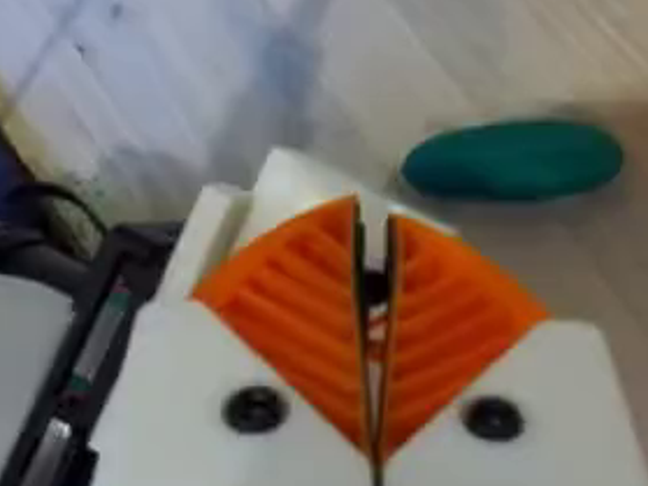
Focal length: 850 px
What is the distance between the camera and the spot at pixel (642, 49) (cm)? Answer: 34.4 cm
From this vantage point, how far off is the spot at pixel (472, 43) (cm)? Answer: 36.4 cm
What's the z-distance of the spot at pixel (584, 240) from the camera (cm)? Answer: 36.1 cm
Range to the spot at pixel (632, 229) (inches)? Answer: 13.9 in
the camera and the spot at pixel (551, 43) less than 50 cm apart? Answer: yes
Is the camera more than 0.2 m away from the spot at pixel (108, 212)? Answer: yes
